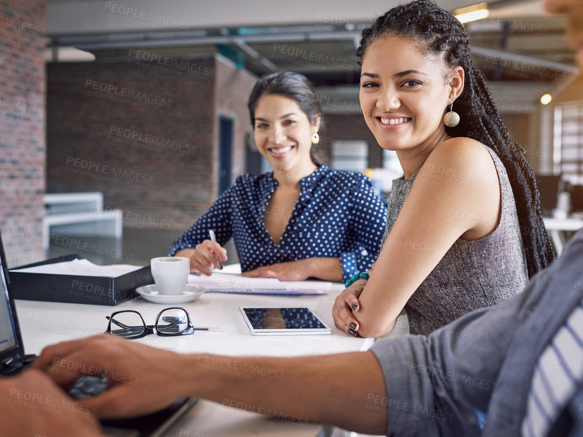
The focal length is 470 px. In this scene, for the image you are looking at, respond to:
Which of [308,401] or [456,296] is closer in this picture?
[308,401]

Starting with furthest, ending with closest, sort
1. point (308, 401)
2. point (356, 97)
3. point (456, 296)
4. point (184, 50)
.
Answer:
point (356, 97), point (184, 50), point (456, 296), point (308, 401)

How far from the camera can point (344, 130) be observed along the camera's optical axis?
14538 mm

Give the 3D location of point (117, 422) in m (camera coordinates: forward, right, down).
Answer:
(0.54, -0.20, 0.24)

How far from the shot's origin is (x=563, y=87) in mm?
11077

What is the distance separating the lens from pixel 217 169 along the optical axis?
9994mm

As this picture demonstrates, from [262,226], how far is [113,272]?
2.66ft

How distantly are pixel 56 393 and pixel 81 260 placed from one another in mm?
1037

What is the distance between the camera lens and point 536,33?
828cm

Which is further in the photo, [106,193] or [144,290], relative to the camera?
[106,193]

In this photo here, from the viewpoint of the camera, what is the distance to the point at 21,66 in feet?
17.7

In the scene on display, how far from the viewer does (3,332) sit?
711 mm

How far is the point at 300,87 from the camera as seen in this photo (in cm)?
215

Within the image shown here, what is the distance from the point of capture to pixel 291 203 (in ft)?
6.89

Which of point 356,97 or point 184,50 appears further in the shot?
point 356,97

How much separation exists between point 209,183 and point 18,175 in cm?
458

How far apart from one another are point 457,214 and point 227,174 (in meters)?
9.88

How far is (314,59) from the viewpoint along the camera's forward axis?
10.0 metres

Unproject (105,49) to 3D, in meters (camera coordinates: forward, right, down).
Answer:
(9.14, -3.64, -3.29)

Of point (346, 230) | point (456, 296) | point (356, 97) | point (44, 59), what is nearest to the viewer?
point (456, 296)

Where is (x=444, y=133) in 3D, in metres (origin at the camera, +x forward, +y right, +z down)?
(1.31, 0.42, -0.23)

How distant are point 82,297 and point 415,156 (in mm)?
980

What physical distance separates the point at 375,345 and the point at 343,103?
43.1ft
